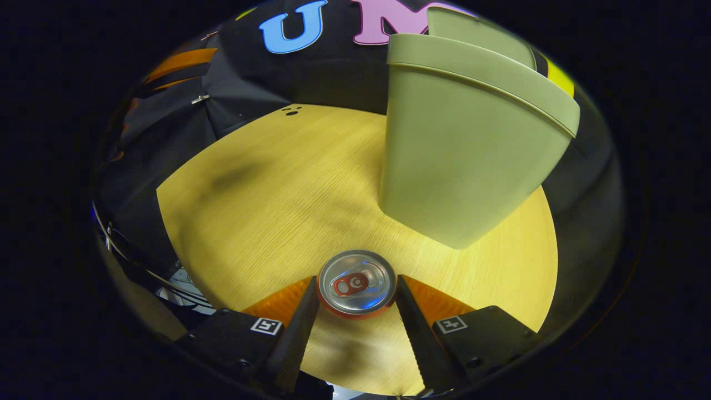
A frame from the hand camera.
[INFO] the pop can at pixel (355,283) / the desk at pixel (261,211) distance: 22.7 cm
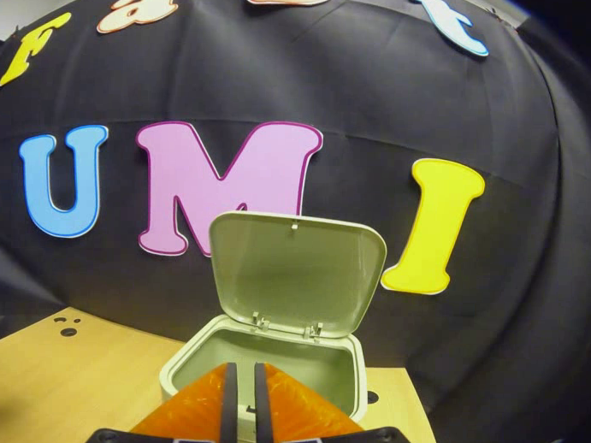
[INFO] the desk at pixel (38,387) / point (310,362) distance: 56.4 cm
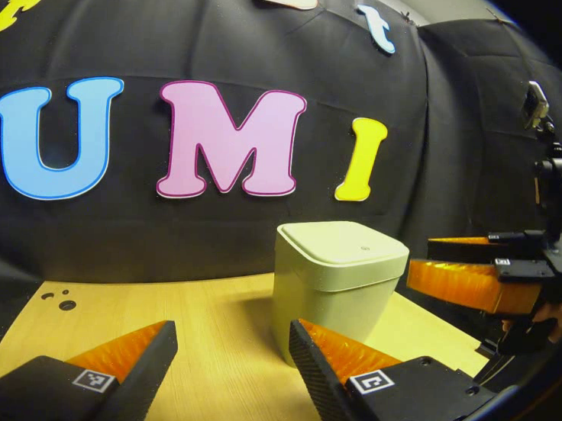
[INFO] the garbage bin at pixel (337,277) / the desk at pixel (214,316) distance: 37.6 cm
